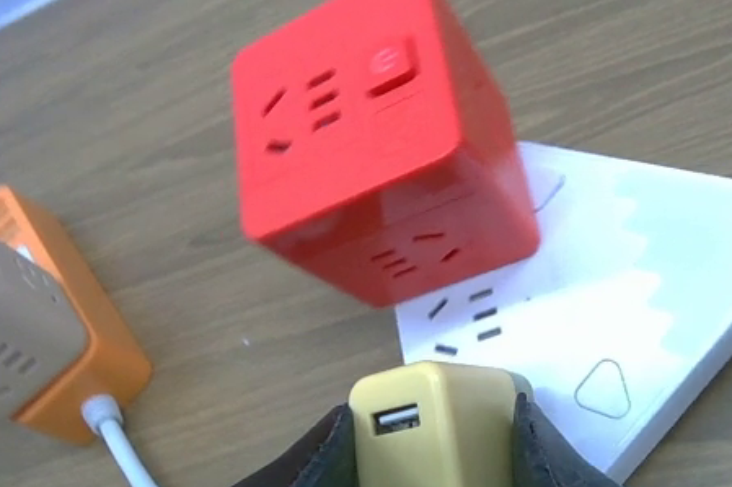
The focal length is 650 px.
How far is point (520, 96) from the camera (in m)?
0.252
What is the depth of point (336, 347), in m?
0.233
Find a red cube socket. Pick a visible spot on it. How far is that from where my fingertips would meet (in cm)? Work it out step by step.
Where the fingertips would meet: at (438, 423), depth: about 14.9 cm
Red cube socket: at (380, 171), depth: about 14.8 cm
Forward = object depth - fingertip depth = 14.8 - 14.9 = -0.1 cm
Right of the fingertips: about -1.3 cm
Down from the fingertips: about -5.8 cm
Total distance = sqrt(forward^2 + right^2 + down^2) = sqrt((-0.1)^2 + (-1.3)^2 + (-5.8)^2) = 5.9 cm
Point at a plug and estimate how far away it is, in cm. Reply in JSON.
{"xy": [434, 421], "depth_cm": 13.5}
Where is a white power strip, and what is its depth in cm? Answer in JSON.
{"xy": [659, 266], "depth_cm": 18.5}
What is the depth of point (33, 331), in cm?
23.0
